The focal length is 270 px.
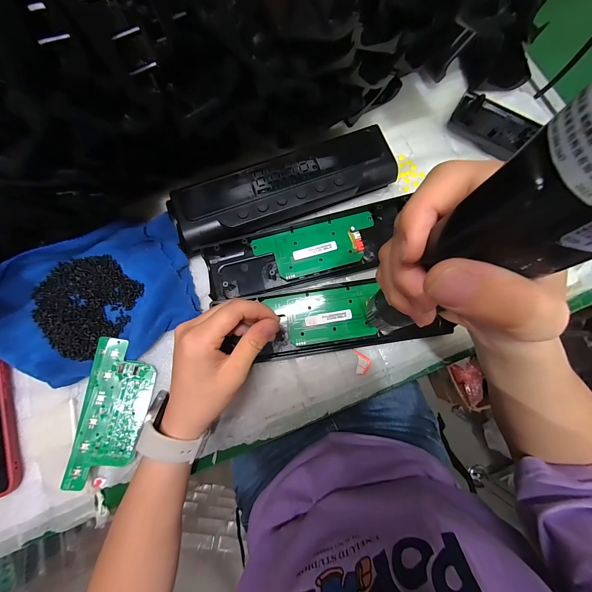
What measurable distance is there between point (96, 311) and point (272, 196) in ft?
0.749

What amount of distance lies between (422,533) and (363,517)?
0.061 metres

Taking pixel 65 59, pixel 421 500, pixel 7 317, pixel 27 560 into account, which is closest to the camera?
pixel 65 59

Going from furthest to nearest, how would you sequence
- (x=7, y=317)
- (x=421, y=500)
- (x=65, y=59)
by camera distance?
(x=7, y=317)
(x=421, y=500)
(x=65, y=59)

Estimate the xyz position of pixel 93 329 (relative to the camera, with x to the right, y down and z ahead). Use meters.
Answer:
(-0.215, 0.035, 0.285)

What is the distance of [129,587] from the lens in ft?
0.736

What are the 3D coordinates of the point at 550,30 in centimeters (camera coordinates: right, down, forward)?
(66.1, -68.9, 69.8)

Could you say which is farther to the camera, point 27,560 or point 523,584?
point 27,560

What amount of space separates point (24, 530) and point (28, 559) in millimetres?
208

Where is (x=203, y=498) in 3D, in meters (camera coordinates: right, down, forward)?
(-0.286, 0.628, 0.834)

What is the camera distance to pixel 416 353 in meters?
0.288

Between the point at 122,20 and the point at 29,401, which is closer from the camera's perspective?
the point at 122,20

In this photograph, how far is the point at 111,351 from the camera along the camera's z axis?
280 millimetres

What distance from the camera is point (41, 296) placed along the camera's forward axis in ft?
0.976

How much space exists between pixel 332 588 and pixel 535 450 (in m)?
0.208

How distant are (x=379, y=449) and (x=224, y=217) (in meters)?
0.374

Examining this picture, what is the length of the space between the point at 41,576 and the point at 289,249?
1.872ft

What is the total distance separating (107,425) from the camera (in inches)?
10.37

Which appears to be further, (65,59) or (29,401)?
(29,401)

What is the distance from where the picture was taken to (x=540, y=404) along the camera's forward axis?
200mm

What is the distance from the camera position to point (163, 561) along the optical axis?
0.237m

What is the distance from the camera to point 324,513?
0.293m

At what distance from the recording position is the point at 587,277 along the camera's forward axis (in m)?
0.295
